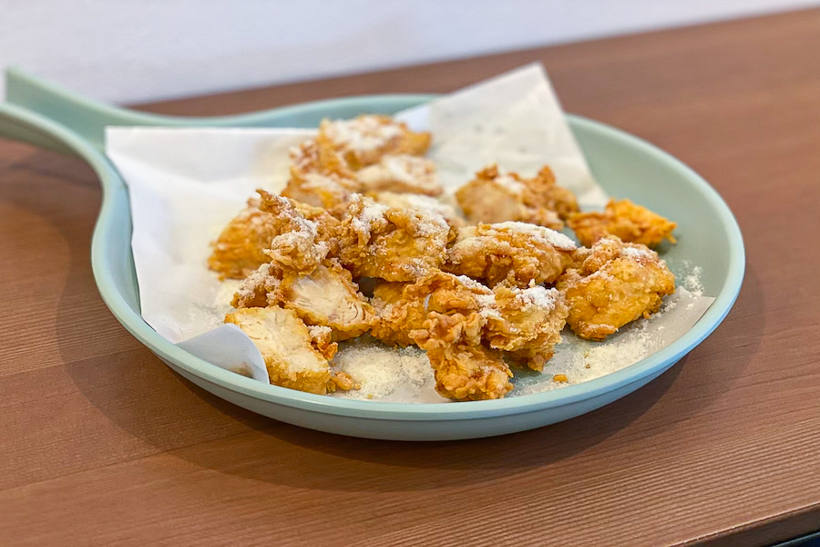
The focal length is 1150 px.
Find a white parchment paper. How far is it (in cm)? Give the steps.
Position in the image: (256, 156)
Endpoints: (133, 229), (584, 165)
Apparent size = √((584 − 133)² + (229 − 165)²) = 456 px
Real size ≈ 21.1 cm
Distance = focal length × real size ÷ apparent size = 1150 × 21.1 ÷ 456 = 53.2 cm
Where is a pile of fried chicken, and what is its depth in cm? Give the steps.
Position in the image: (427, 264)
Endpoints: (212, 253), (671, 275)
Apparent size = √((671 − 212)² + (275 − 253)²) = 460 px
Real size ≈ 17.7 cm
Distance = focal length × real size ÷ apparent size = 1150 × 17.7 ÷ 460 = 44.2 cm
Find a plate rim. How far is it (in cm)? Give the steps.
Position in the image: (380, 407)
Endpoints: (101, 292), (719, 319)
Apparent size = √((719 − 101)² + (319 − 292)²) = 619 px
Real size ≈ 21.4 cm
Distance = focal length × real size ÷ apparent size = 1150 × 21.4 ÷ 619 = 39.8 cm
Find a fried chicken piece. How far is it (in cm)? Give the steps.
Position in the image: (509, 253)
Endpoints: (447, 252), (570, 253)
Apparent size = √((570 − 447)² + (253 − 252)²) = 123 px
Real size ≈ 4.8 cm
Distance = focal length × real size ÷ apparent size = 1150 × 4.8 ÷ 123 = 44.9 cm
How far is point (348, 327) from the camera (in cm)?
43.2
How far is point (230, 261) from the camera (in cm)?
47.7
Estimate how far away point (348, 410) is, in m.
0.382
